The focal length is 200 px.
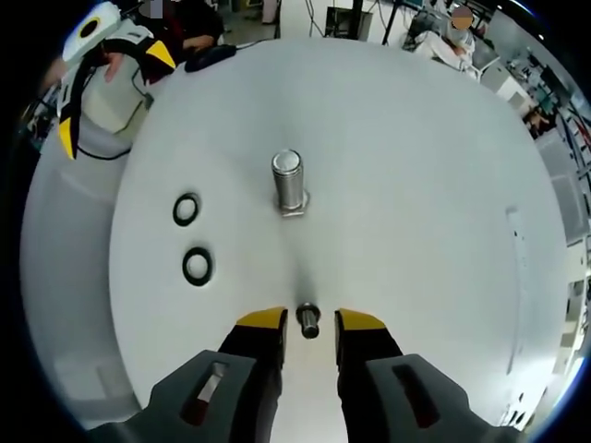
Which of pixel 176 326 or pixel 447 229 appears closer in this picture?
pixel 176 326

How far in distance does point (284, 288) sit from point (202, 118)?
0.234m

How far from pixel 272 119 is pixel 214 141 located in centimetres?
7.3

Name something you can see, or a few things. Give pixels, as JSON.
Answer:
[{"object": "small upright bolt", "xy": [307, 319]}]

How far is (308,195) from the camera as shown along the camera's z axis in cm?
17.8

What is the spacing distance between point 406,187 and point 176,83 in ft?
1.414

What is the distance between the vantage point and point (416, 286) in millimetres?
156

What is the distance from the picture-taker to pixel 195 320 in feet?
0.473

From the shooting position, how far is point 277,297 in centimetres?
15.3

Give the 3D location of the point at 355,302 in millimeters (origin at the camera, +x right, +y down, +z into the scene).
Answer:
(44, 66, 153)

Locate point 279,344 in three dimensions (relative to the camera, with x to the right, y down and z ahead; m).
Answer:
(-0.010, 0.051, 0.071)

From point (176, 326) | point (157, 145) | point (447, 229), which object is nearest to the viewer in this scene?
point (176, 326)

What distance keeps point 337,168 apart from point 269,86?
168 mm

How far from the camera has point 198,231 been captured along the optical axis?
6.58 inches

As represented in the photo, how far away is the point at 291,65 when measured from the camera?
0.245m

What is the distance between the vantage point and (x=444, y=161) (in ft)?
0.647

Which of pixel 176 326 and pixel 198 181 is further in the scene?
pixel 198 181

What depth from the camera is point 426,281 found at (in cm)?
15.7
